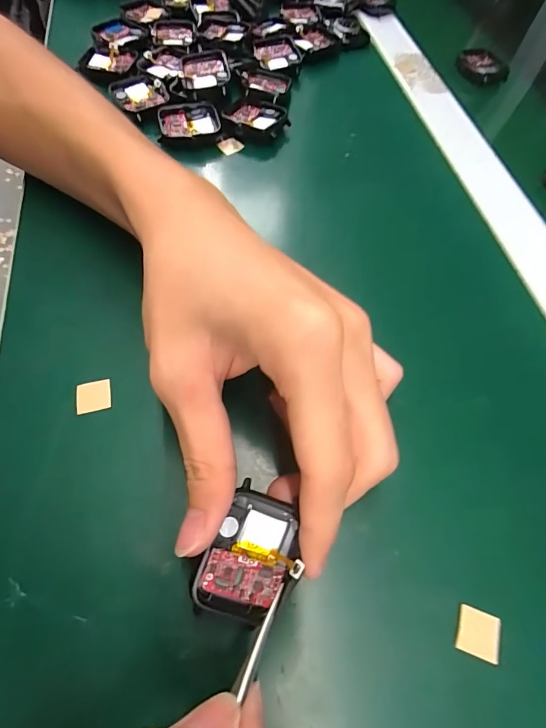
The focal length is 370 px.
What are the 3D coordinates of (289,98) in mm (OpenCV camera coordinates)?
(13, -208, 288)

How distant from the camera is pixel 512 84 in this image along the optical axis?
70.0 centimetres

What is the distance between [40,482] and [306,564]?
0.12 meters

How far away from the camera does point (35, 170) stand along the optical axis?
0.724 ft

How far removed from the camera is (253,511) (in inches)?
5.56

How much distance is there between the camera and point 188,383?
0.435 feet

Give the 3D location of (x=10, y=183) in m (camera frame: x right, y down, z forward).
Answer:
(-0.918, -0.631, 1.283)

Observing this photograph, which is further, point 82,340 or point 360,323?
point 82,340

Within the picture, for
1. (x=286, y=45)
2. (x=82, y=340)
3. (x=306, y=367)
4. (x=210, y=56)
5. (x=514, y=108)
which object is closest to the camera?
(x=306, y=367)

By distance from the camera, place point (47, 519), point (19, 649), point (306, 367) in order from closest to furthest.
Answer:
point (306, 367)
point (19, 649)
point (47, 519)

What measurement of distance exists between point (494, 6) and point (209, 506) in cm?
148.5

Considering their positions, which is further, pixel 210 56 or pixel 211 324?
pixel 210 56

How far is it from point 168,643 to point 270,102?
33.4 centimetres

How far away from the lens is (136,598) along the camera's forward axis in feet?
0.47

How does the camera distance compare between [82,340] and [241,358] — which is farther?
[82,340]

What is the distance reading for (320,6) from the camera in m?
0.35

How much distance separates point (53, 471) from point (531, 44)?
955 mm

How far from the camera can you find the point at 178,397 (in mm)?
132

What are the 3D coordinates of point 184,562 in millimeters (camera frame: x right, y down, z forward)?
(-36, 81, 150)

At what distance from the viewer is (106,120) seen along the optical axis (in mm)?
176

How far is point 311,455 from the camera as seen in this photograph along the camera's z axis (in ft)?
0.40

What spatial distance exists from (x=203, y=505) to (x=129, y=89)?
31.0 centimetres

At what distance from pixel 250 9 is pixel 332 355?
1.265ft
